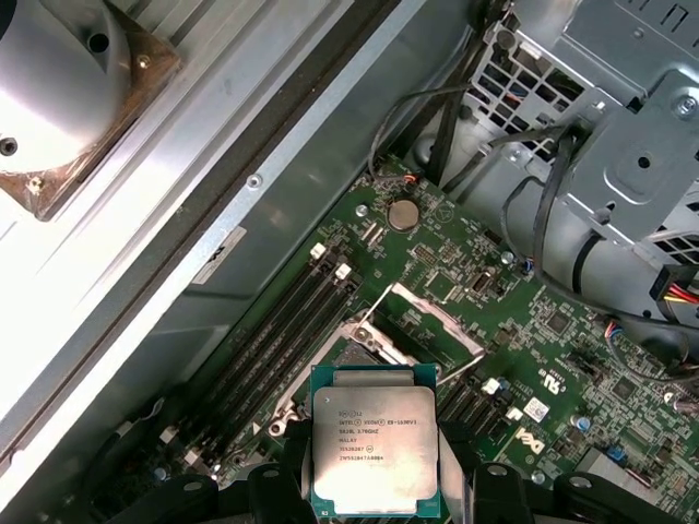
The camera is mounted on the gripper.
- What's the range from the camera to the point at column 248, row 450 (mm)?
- approximately 278 millimeters
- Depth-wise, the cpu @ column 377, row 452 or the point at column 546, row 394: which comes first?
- the cpu @ column 377, row 452
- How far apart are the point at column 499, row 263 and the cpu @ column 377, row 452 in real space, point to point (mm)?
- approximately 179 millimeters
